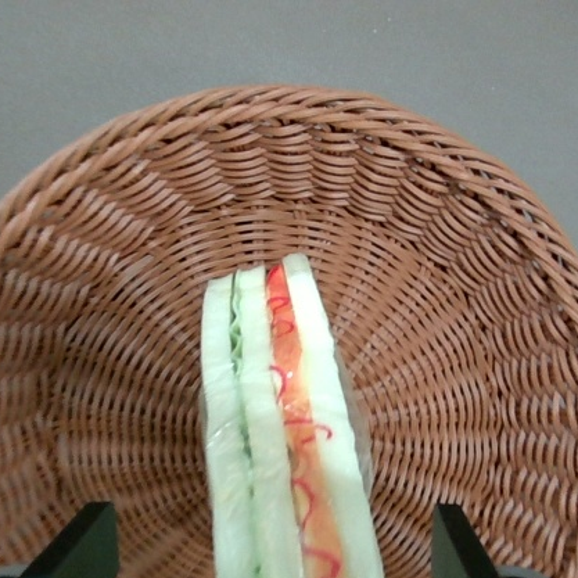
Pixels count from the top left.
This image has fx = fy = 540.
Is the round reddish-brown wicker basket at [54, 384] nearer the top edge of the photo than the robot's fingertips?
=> Yes.
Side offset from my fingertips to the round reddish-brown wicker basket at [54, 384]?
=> 11.2 centimeters left.
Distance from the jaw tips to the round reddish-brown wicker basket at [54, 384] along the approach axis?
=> 9.4 centimeters.
